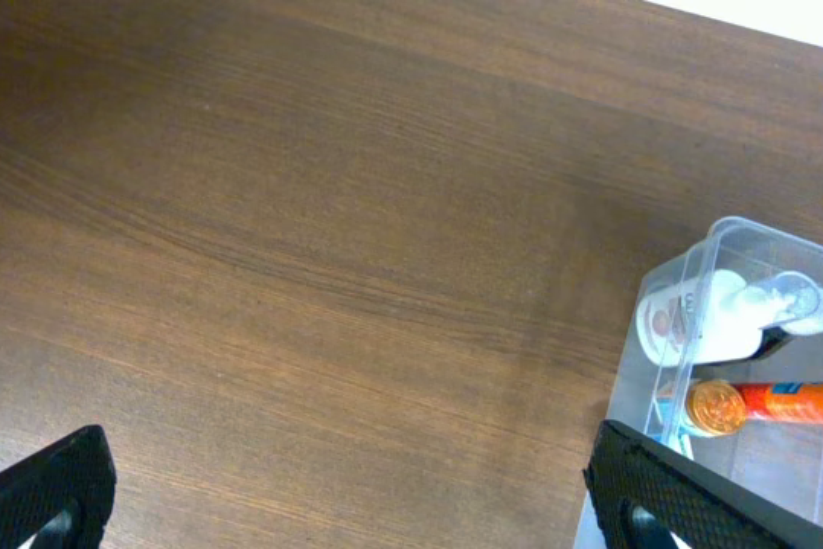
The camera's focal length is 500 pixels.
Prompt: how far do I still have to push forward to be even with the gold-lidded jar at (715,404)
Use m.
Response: Still 0.217 meters.

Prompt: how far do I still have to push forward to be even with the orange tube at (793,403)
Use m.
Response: Still 0.193 meters.

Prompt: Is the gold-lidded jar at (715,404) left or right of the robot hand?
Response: Looks like right.

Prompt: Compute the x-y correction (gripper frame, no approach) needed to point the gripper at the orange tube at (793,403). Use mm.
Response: The alignment correction needed for the orange tube at (793,403) in the gripper's own frame is 300 millimeters to the right and 154 millimeters down.

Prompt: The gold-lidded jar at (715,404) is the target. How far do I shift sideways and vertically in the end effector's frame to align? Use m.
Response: It's 0.269 meters to the right and 0.176 meters down in the gripper's frame.

